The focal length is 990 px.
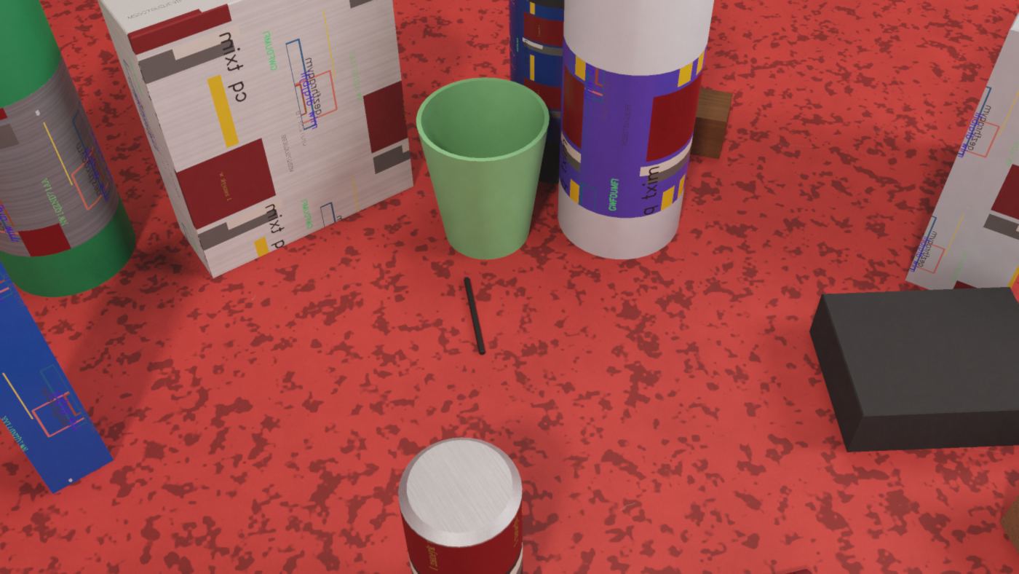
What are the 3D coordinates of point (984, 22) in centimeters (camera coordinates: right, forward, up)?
(42.2, 88.3, 23.5)

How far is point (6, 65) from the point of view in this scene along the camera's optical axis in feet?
1.819

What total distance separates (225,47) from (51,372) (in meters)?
0.208

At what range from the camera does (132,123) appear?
2.634 feet

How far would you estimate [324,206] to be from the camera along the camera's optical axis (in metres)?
0.706

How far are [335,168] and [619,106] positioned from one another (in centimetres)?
21.0

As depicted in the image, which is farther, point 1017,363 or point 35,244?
point 35,244

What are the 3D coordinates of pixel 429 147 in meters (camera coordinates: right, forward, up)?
(-0.050, 0.624, 0.088)

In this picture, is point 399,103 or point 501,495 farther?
point 399,103

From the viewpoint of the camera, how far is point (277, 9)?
585 mm

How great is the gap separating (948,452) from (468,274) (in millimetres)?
322

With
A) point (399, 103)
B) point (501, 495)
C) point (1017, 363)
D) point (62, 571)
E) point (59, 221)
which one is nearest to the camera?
point (501, 495)

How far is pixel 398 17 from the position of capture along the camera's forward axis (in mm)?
900

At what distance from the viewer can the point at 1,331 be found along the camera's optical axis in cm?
48.5

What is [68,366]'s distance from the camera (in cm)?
63.7

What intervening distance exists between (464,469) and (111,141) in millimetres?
505

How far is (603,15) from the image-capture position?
558 millimetres
